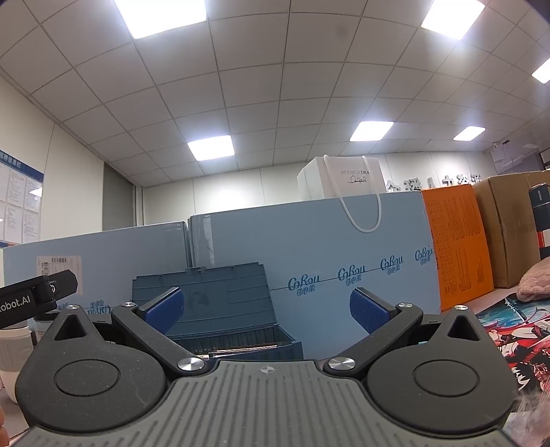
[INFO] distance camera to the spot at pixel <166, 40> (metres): 1.473
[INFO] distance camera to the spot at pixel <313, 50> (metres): 1.832
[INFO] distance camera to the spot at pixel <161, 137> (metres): 2.866
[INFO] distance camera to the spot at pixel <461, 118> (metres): 2.957
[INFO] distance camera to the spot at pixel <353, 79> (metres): 2.273
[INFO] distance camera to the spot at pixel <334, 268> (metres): 0.413
